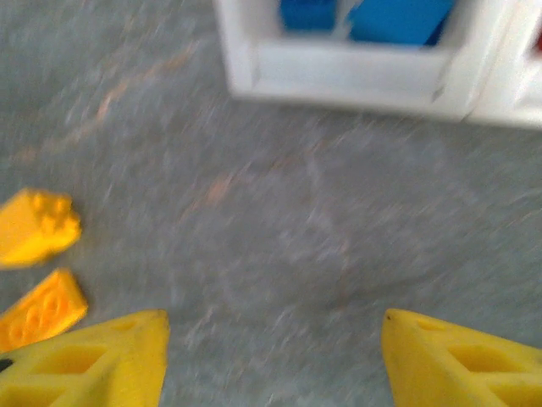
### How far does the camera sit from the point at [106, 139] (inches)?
9.3 inches

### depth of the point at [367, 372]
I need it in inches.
6.8 inches

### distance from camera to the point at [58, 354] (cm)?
6.9 centimeters

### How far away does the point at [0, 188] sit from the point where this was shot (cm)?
25.5 centimeters

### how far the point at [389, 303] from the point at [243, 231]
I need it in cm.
9.2 centimeters

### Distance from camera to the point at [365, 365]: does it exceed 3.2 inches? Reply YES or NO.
YES

